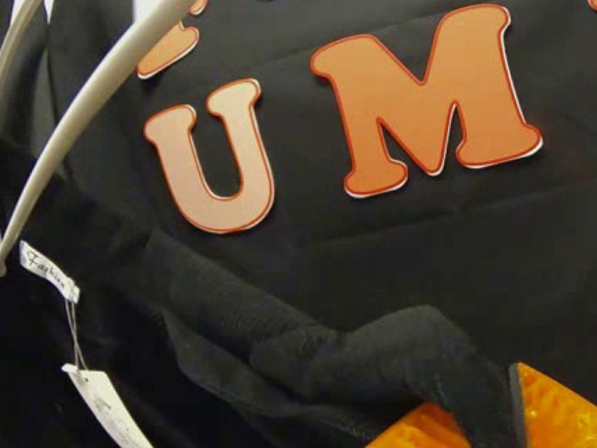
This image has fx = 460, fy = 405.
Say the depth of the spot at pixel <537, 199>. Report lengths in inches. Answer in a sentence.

The depth of the spot at pixel <537, 199> is 28 in.

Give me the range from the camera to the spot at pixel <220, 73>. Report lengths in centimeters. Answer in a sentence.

The spot at pixel <220, 73> lies at roughly 93 cm from the camera.

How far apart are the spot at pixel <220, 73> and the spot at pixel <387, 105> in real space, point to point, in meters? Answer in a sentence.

The spot at pixel <387, 105> lies at a distance from the spot at pixel <220, 73> of about 0.40 m.

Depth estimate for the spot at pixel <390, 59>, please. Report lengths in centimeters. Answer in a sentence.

The distance between the lens and the spot at pixel <390, 59> is 76 cm.

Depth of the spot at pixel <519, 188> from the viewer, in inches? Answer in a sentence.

From the lens, the spot at pixel <519, 188> is about 28 in away.

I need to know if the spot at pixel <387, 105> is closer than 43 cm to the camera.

No

